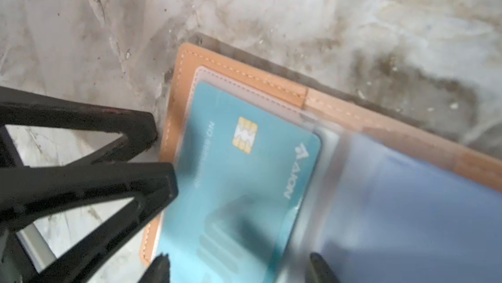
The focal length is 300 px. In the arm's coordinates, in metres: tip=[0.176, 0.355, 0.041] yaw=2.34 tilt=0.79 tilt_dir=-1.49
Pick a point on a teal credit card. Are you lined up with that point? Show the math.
Teal credit card: at (248, 156)
Where the gripper would land if lowered straight down: (263, 250)
Gap right in the image ≈ -0.005 m
Gap up in the image ≈ 0.031 m
Image right, in the arm's axes = (cos(yaw), sin(yaw)) = (cos(2.34), sin(2.34)) = (-0.696, 0.718)
Image up, in the arm's axes = (-sin(yaw), cos(yaw)) = (-0.718, -0.696)
Move = gap right * image right + gap up * image up = -0.005 * (-0.696, 0.718) + 0.031 * (-0.718, -0.696) = (-0.019, -0.025) m
Goal = tip + move = (0.176, 0.355) + (-0.019, -0.025) = (0.157, 0.330) m
Length of the move = sqrt((-0.019)^2 + (-0.025)^2) = 0.031 m
Lined up (within 0.02 m)? 0.031 >= 0.02, so no
